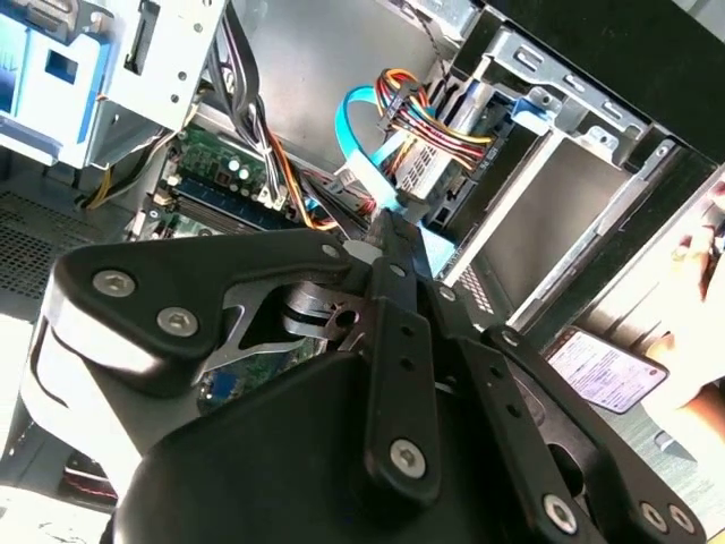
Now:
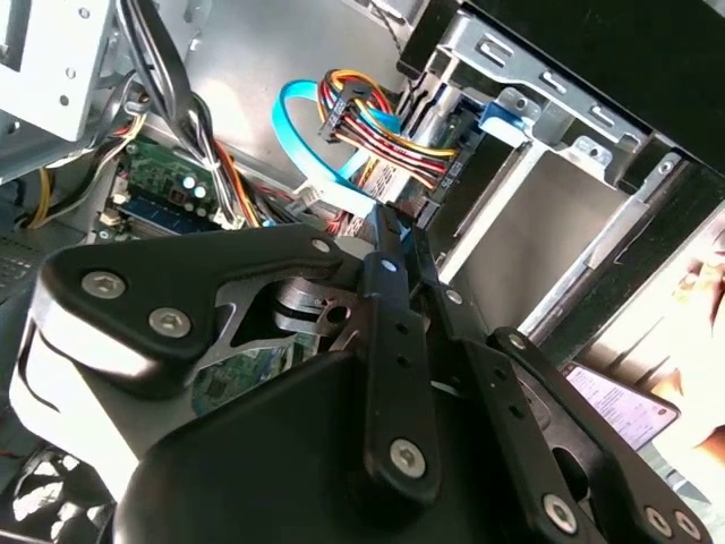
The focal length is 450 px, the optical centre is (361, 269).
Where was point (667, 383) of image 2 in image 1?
[661, 344]
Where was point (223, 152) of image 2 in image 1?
[274, 138]
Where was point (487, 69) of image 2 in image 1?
[522, 73]
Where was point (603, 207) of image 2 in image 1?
[609, 185]
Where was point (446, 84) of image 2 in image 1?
[479, 81]
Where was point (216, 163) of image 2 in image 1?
[269, 149]
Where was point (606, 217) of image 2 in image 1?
[612, 193]
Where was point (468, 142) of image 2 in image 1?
[501, 130]
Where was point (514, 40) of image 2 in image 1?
[545, 50]
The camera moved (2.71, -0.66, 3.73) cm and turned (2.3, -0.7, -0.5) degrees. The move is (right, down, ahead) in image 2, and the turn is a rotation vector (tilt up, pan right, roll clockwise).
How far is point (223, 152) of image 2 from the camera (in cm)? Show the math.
Match in image 1: (274, 138)
Lens distortion: small
Without the rotation = (274, 138) rotated by (-2.3, 0.7, 0.5) degrees = (282, 157)
Parallax in x = 282 − 223 = 59 px
Pixels from centre = 282 − 361 = -79 px
Depth = (focal length × move right − pixels from centre × move ahead) / parallax = (450 × 2.71 − (-79) × 3.73) / 59 = (1219.5 − (-294.67)) / 59 = 1514.17 / 59 = 25.7 cm
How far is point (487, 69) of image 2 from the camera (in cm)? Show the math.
Match in image 1: (522, 73)
Lens distortion: small
Without the rotation = (522, 73) rotated by (-2.3, 0.7, 0.5) degrees = (527, 95)
Parallax in x = 527 − 487 = 40 px
Pixels from centre = 527 − 361 = 166 px
Depth = (focal length × move right − pixels from centre × move ahead) / parallax = (450 × 2.71 − 166 × 3.73) / 40 = (1219.5 − 619.18) / 40 = 600.32 / 40 = 15.0 cm
